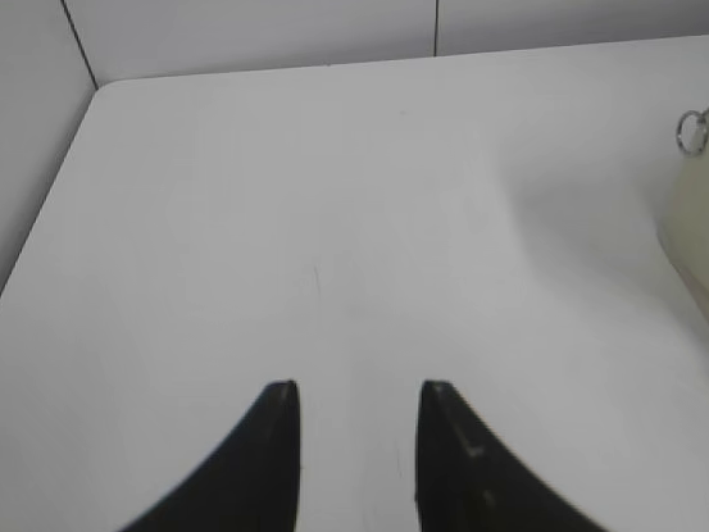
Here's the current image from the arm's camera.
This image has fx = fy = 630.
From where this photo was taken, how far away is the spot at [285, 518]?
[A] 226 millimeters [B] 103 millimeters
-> [B] 103 millimeters
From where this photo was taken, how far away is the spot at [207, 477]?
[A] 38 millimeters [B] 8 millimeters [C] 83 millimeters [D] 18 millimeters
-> [C] 83 millimeters
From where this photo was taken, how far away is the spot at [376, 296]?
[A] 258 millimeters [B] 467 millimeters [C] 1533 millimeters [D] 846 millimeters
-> [B] 467 millimeters
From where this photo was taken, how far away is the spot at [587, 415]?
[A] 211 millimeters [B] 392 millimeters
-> [B] 392 millimeters
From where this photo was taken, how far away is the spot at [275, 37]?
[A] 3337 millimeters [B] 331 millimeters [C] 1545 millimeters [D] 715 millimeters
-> [D] 715 millimeters
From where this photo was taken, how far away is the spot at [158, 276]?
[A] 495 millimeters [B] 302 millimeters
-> [A] 495 millimeters
